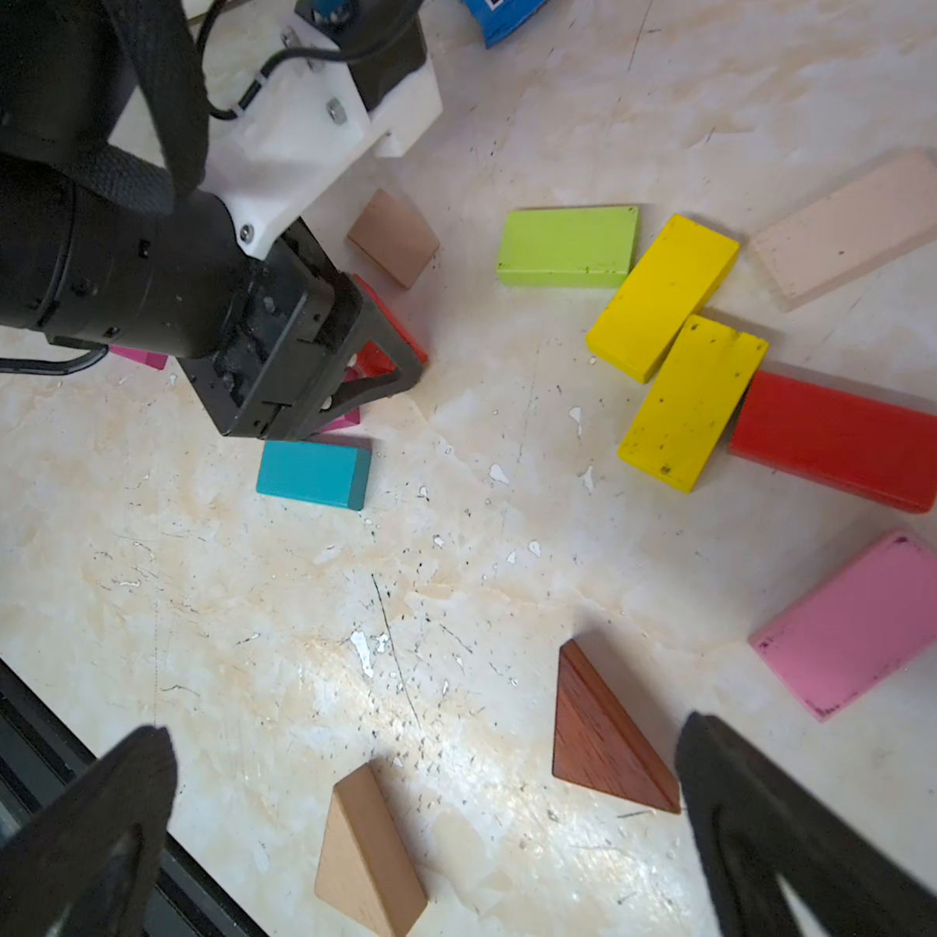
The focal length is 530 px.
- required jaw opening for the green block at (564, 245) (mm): 34
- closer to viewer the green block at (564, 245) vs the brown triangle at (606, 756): brown triangle
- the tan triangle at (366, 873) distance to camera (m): 0.210
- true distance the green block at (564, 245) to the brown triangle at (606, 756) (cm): 19.5
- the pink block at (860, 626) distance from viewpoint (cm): 17.3
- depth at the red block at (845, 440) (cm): 18.4
